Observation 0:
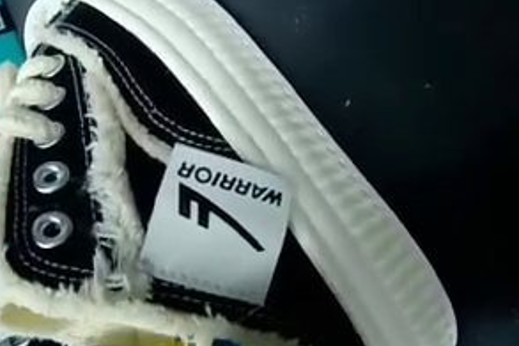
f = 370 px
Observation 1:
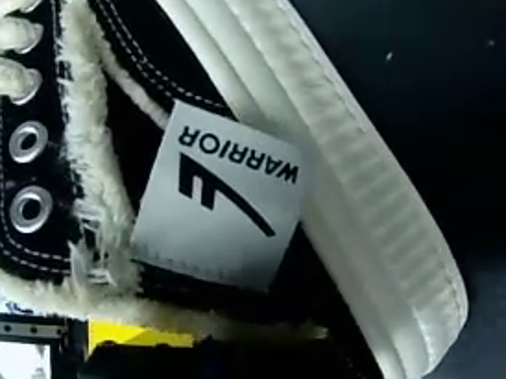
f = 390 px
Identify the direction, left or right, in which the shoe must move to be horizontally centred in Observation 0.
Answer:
right
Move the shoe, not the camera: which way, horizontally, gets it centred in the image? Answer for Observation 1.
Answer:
right
